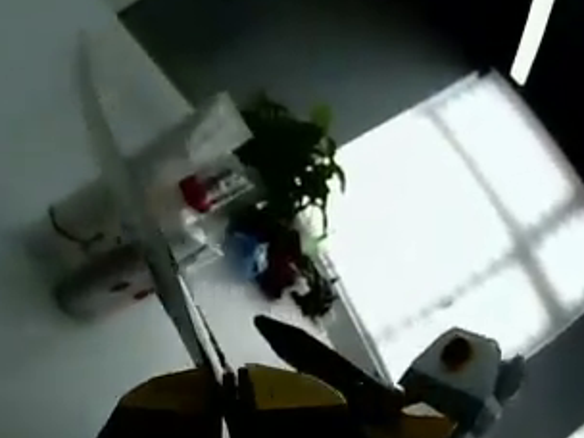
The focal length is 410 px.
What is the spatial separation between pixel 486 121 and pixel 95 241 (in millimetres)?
2780

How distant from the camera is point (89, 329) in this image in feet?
0.95

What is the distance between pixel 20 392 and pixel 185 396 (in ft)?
0.57

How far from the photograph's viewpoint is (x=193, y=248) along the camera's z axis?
0.926ft

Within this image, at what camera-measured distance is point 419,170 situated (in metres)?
2.52

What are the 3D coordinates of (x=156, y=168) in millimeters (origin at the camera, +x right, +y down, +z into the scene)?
(-90, -34, 261)

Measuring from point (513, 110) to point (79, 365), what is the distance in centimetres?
297.4

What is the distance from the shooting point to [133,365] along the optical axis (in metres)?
0.32

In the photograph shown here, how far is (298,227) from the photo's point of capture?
114.4 centimetres

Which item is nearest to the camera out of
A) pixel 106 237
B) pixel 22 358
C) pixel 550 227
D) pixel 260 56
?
pixel 22 358

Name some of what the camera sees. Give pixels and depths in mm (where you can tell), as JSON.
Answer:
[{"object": "red-collared bottle", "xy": [198, 187], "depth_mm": 311}, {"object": "thin strip", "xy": [141, 200]}, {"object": "potted plant", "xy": [294, 164], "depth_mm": 1033}]

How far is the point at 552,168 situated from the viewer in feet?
7.68

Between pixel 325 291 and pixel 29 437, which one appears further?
pixel 325 291

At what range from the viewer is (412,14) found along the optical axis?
280.4cm

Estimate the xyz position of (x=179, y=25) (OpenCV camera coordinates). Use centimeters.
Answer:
(-88.6, -159.9, 300.2)

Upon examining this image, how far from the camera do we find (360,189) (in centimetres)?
256.0

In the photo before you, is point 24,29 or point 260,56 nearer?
point 24,29

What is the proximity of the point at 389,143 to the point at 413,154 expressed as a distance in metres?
0.18
